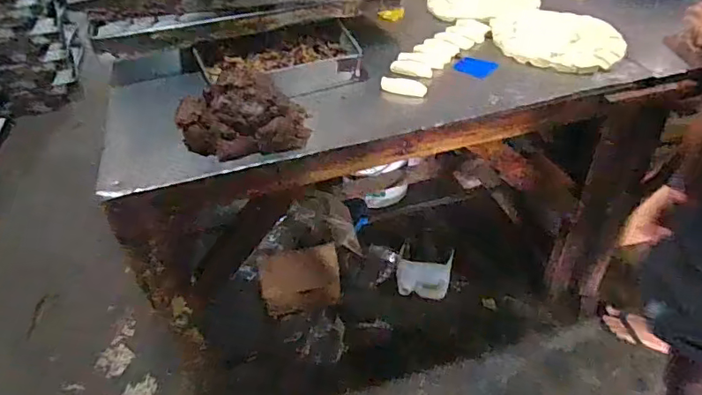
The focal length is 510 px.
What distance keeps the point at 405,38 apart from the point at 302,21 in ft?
0.897

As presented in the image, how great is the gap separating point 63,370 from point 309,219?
1.122 meters

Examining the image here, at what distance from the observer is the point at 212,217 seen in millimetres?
1115

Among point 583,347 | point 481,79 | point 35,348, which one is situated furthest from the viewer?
point 35,348

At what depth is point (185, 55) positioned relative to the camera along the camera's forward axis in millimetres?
1292

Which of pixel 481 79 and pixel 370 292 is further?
pixel 370 292

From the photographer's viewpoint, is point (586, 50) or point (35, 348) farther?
point (35, 348)

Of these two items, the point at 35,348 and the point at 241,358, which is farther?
the point at 35,348

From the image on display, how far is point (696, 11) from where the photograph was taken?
1254 mm

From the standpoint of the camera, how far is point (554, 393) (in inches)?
57.32

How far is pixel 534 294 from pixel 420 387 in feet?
1.634

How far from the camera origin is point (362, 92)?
3.960 ft

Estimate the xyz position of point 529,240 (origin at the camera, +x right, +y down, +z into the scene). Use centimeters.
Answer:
(63.0, 15.1, 180.9)

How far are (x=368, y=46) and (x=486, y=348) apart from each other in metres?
0.957

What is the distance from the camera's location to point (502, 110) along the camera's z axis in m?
1.099

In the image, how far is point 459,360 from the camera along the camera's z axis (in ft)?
5.088

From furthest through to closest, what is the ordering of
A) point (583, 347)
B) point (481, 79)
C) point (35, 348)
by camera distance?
point (35, 348)
point (583, 347)
point (481, 79)

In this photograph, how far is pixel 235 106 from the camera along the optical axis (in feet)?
3.249

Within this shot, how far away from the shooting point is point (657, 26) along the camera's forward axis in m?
1.449

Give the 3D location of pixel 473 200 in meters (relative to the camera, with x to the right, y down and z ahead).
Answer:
(0.456, 0.012, 1.915)

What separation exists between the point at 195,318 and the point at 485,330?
0.940 metres

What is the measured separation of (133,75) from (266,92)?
18.63 inches

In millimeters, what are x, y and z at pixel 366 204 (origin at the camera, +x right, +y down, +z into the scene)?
(60, 26, 1999)
